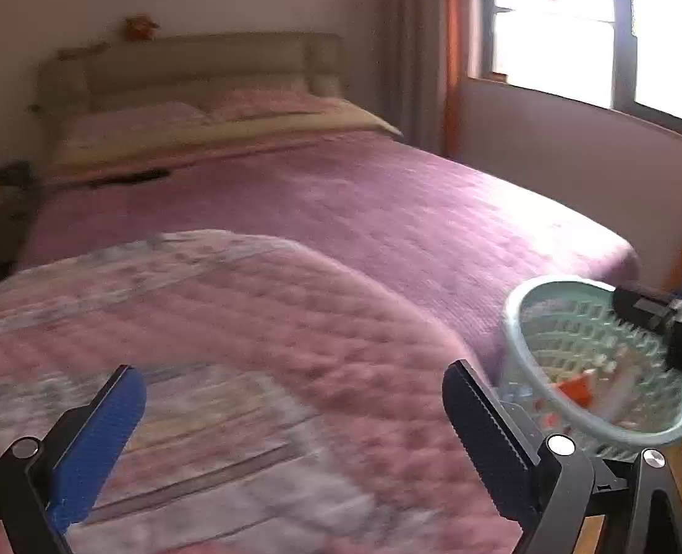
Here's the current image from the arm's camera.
What is the distance between pixel [26, 264] and pixel [33, 300], measured point to point?
(A) 0.640 m (B) 0.407 m
A

Is the separation between pixel [101, 240] and the camera under 0.3 m?
(A) Yes (B) No
B

the camera and pixel [26, 264] less than 0.29 m apart?
(A) Yes (B) No
B

Does the gap between the lens and pixel [519, 302] exceed 0.2 m?
(A) No (B) Yes
B

How far off is pixel [572, 472] from whoever took this picture?
(A) 0.037 m (B) 0.058 m (C) 0.024 m (D) 0.015 m
B

What is the direct line distance between pixel [7, 415] and pixel [519, 302]?
(A) 0.731 m (B) 0.485 m (C) 0.322 m
B

Range to pixel [46, 410]?
(A) 0.199 m (B) 0.141 m
A

